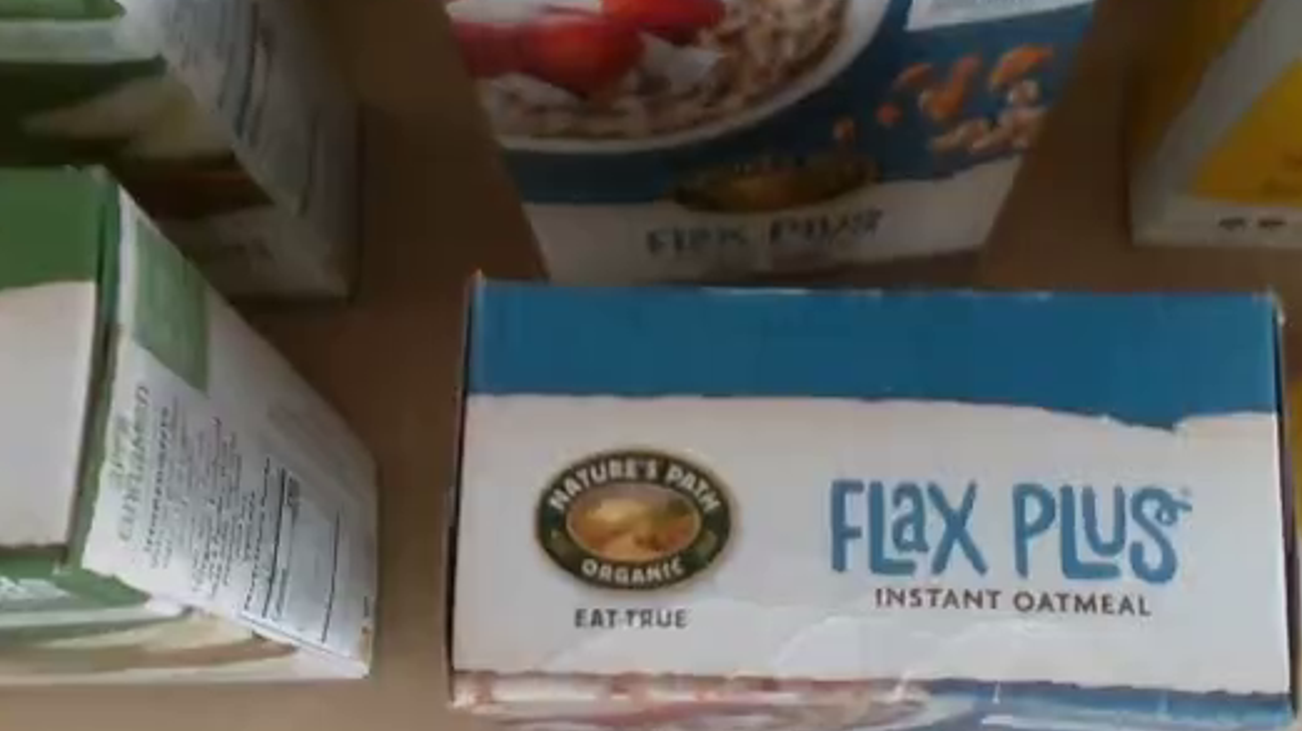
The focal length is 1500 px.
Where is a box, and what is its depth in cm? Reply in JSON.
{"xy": [779, 527], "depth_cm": 22.2}
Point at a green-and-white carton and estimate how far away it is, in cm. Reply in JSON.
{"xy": [68, 3], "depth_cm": 27.7}
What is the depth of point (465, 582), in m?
0.22
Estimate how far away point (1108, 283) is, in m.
0.44
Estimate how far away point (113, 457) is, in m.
0.24
